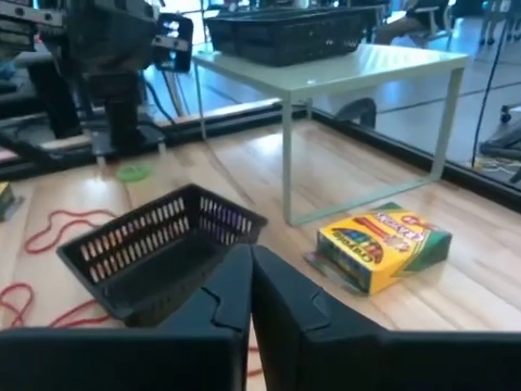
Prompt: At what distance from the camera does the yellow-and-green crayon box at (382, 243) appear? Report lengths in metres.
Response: 0.316 metres

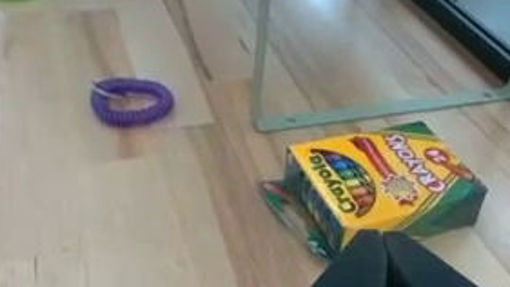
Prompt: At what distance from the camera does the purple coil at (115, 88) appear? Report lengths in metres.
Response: 0.404 metres

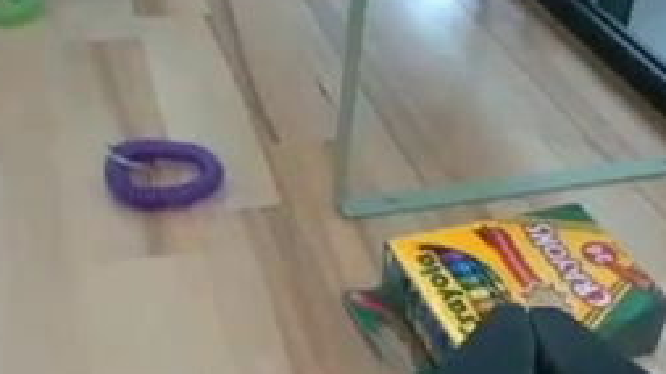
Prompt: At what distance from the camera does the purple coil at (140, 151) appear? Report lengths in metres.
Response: 0.413 metres

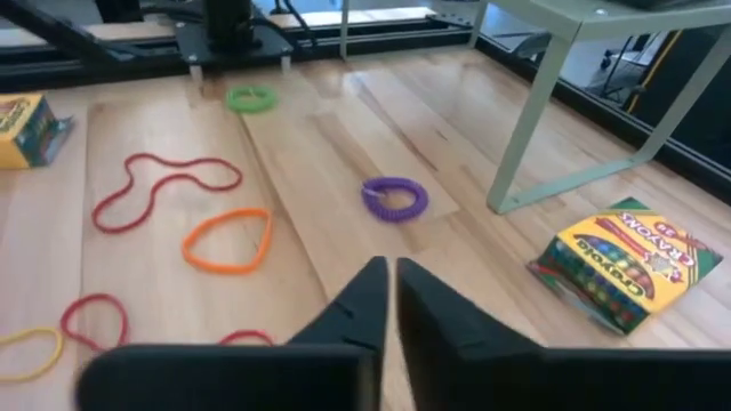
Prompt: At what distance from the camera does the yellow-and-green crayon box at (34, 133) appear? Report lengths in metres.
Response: 0.304 metres

